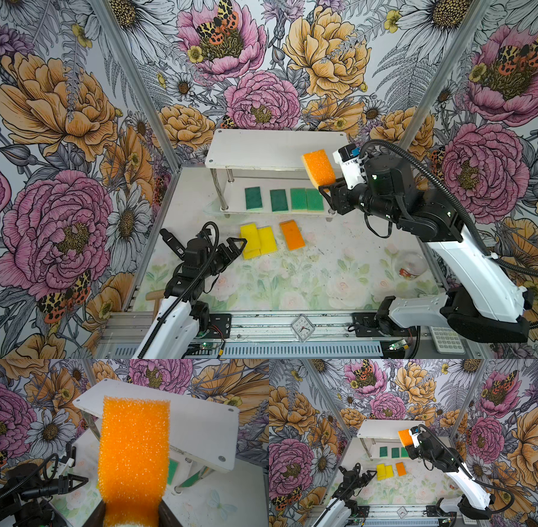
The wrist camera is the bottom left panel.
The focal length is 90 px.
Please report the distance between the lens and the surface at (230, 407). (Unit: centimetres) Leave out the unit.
25.9
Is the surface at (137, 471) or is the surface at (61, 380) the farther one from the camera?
surface at (61, 380)
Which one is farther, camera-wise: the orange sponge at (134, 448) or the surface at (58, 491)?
surface at (58, 491)
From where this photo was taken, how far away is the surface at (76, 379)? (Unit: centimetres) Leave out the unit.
64.2
